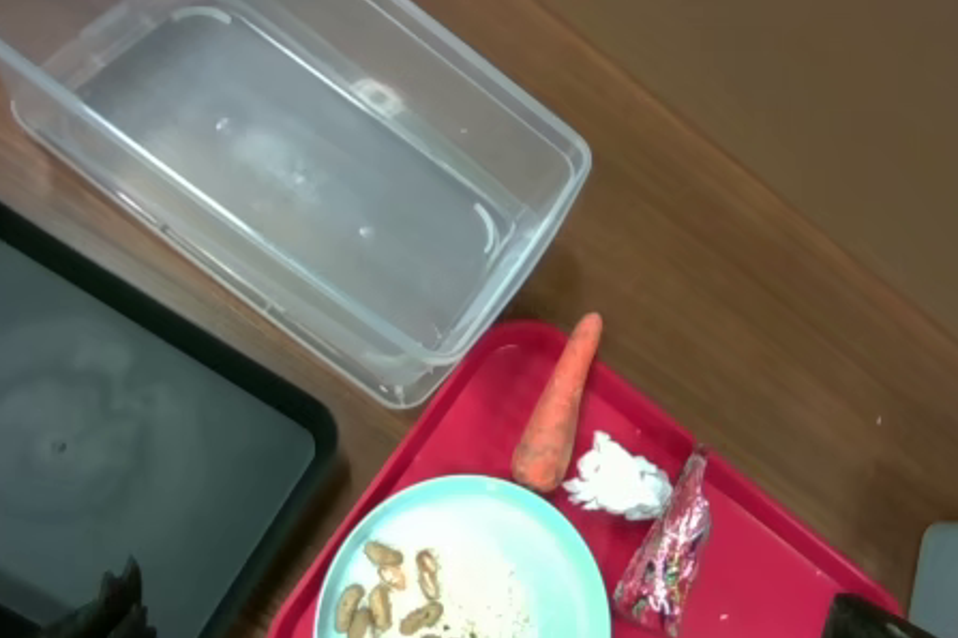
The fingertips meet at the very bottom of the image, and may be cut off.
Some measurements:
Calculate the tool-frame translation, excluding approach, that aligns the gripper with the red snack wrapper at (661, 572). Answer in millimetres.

It's 120 millimetres to the right and 257 millimetres down.

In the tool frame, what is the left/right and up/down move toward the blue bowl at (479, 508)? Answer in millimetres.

In the gripper's own frame, pointing the fingers straight at the blue bowl at (479, 508) calls for a shift of 6 millimetres to the left and 196 millimetres down.

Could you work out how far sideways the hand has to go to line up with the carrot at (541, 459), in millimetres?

About 34 millimetres to the right.

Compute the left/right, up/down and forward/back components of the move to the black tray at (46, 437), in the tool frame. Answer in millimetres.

Using the gripper's own axes, the move from the fingertips to the black tray at (46, 437) is 250 millimetres to the left, 126 millimetres down and 265 millimetres forward.

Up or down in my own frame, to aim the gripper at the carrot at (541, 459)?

For pointing at the carrot at (541, 459), the required vertical shift in gripper coordinates is down.

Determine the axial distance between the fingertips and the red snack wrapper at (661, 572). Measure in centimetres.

That'd be 30.5 centimetres.

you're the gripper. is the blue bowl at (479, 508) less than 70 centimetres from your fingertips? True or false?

True.

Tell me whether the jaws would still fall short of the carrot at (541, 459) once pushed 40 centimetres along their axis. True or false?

False.

